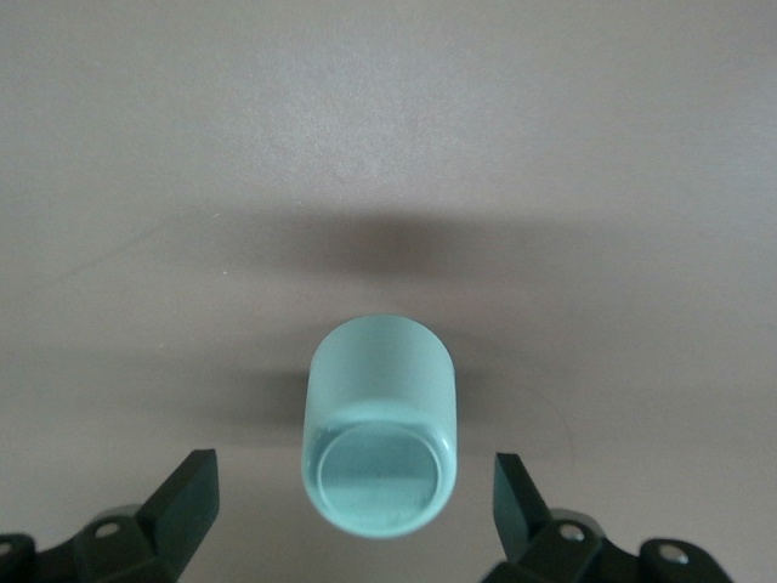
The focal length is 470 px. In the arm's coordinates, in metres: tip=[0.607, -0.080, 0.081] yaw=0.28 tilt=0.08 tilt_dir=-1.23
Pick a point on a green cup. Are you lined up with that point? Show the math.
Green cup: at (381, 424)
Spot straight below the gripper: (361, 460)
Error right in the picture ≈ 0.007 m
Error up in the picture ≈ 0.014 m
Picture right, in the arm's axes = (cos(yaw), sin(yaw)) = (cos(0.28), sin(0.28)) = (0.961, 0.276)
Picture up, in the arm's axes = (-sin(yaw), cos(yaw)) = (-0.276, 0.961)
Move = error right · picture right + error up · picture up = 0.007 · (0.961, 0.276) + 0.014 · (-0.276, 0.961) = (0.003, 0.015) m
New position = tip + move = (0.607, -0.080) + (0.003, 0.015) = (0.610, -0.065) m
Length of the move = √(0.003² + 0.015²) = 0.015 m
Lined up (within 0.02 m)? 0.015 < 0.02, so yes
